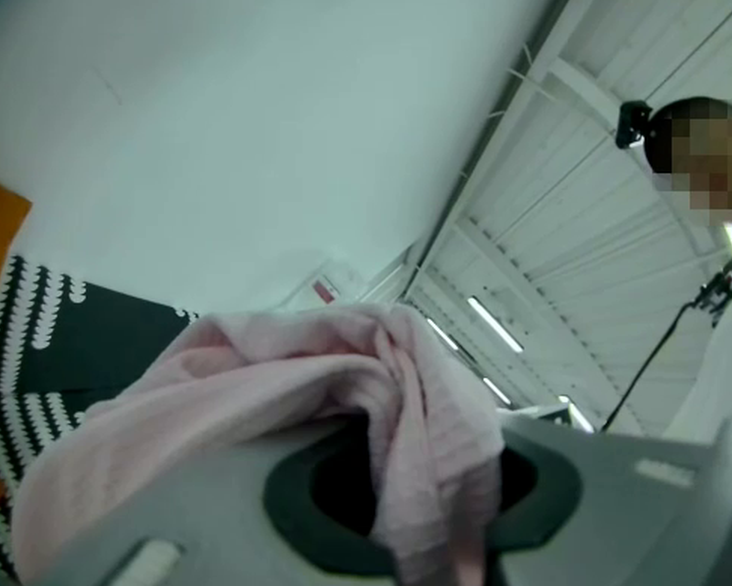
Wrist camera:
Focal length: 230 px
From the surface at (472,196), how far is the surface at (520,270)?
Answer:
I'd say 1.09 m.
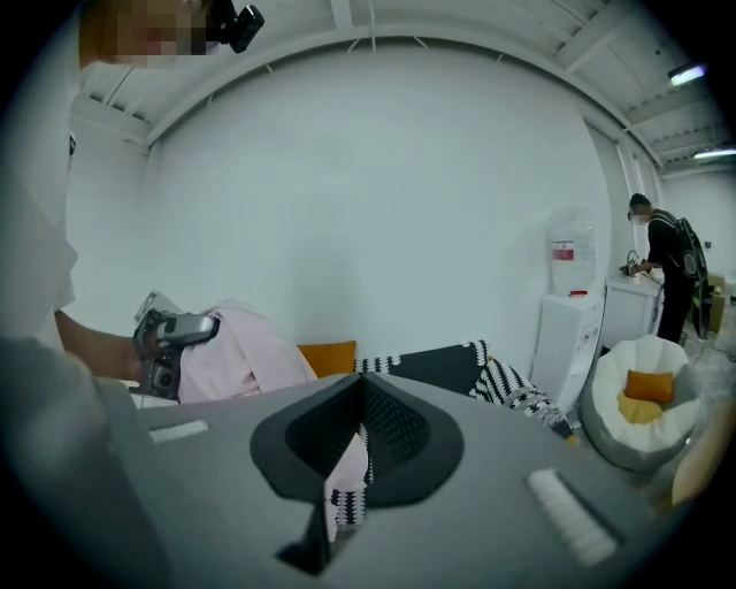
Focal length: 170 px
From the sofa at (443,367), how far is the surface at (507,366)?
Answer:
I'd say 0.36 m.
